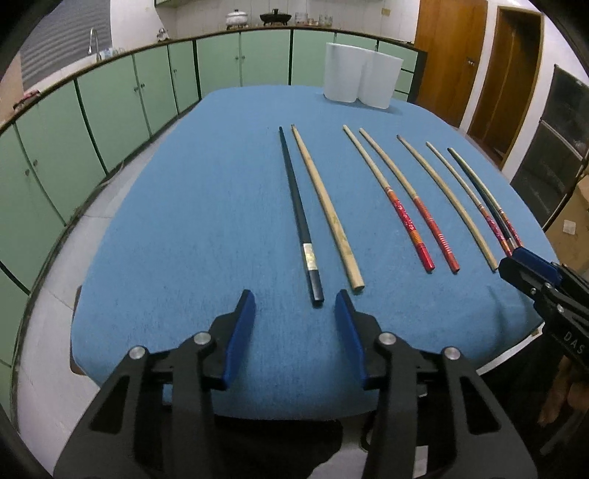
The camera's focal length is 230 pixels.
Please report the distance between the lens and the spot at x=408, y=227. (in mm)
About 166 mm

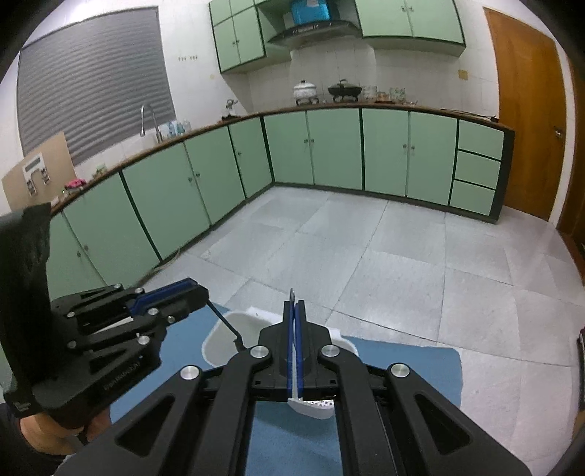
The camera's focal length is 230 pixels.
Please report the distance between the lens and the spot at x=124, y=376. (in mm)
About 69 mm

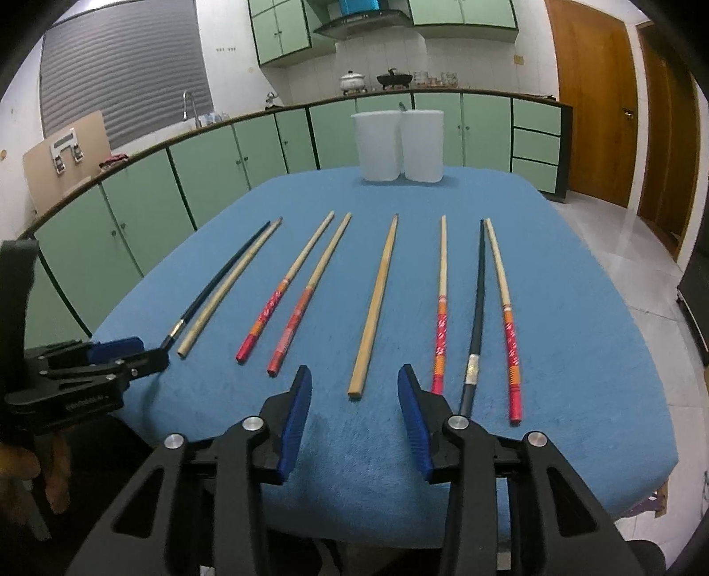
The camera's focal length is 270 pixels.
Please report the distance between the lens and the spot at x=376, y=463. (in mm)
About 113 mm

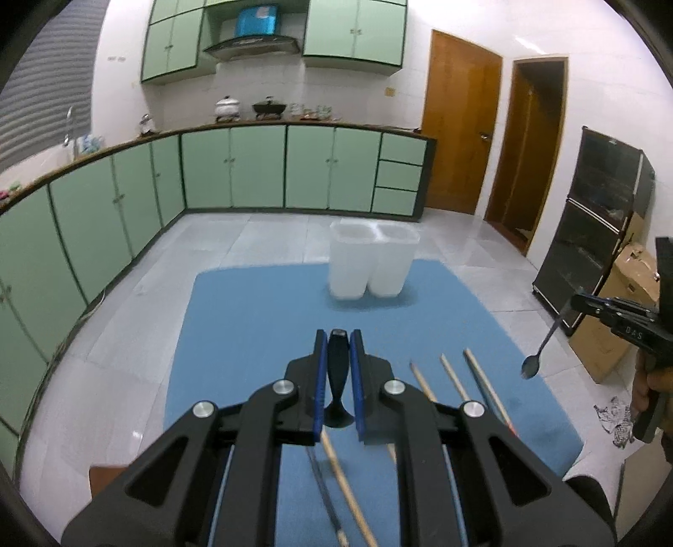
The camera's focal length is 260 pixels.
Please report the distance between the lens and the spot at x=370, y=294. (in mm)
About 487 mm

